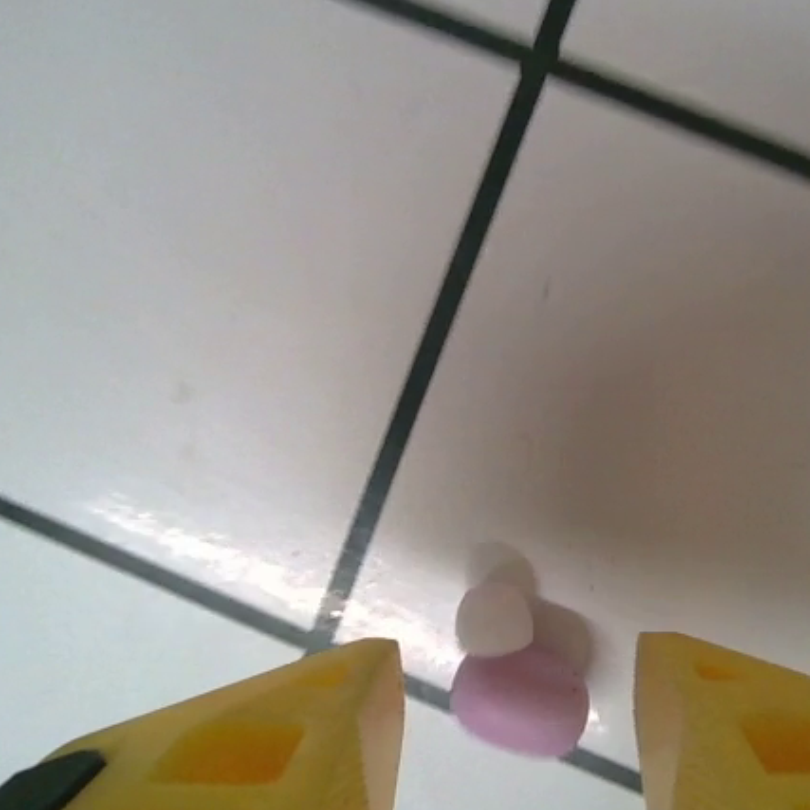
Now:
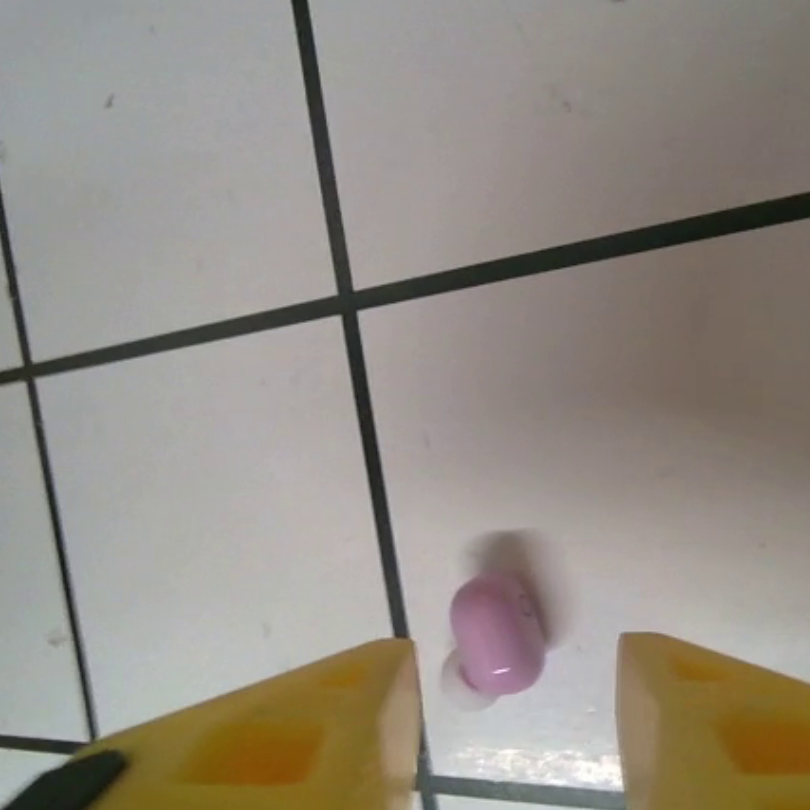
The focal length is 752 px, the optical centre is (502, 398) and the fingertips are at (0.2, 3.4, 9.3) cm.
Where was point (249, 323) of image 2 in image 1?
[389, 4]
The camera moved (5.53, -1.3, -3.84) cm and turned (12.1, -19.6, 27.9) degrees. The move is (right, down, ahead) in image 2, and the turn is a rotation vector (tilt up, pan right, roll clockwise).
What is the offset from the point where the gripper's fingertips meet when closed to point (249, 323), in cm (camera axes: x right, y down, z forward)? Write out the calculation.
Match in image 1: (389, 4)
Lens distortion: small
Without the rotation = (389, 4) rotated by (-12.1, 19.6, -27.9) degrees = (519, 220)
Shift in x = 519 - 249 = 270 px
Pixels from centre = 519 - 502 = 17 px
Depth = (focal length * move right - pixels from centre * move ahead) / shift = (752 * 5.53 - 17 * (-3.84)) / 270 = (4158.56 - (-65.28)) / 270 = 4223.84 / 270 = 15.6 cm
Right of the camera = (x - centre x) * depth / focal length = (249 - 502) * 15.6 / 752 = -5.2 cm
Down from the camera = (y - centre y) * depth / focal length = (323 - 398) * 15.6 / 752 = -1.6 cm
From the fingertips = (right, down, depth) - fingertips = (-5.2, -1.6, 15.6) - (0.2, 3.4, 9.3) = (-5.4, -5.0, 6.3) cm
Between the fingers? no
